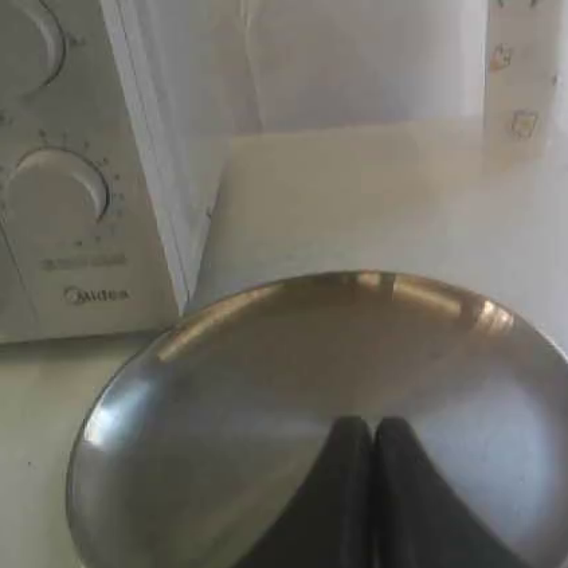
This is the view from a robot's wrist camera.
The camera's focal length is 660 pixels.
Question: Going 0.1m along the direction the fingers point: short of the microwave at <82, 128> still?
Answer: yes

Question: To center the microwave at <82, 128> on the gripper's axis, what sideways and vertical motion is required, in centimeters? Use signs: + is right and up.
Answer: (-12.2, 3.8)

